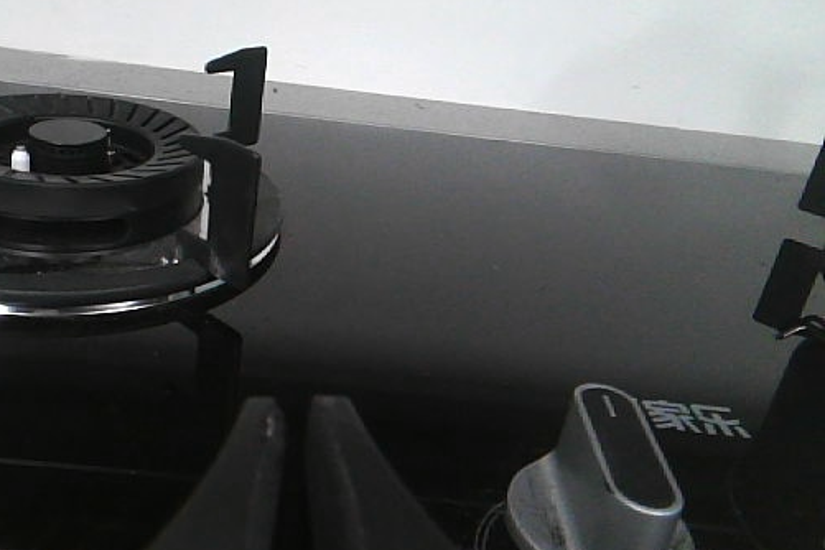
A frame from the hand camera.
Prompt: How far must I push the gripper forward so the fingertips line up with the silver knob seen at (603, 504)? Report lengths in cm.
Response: 4.9 centimetres

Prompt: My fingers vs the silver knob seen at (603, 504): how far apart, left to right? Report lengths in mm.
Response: right 68 millimetres

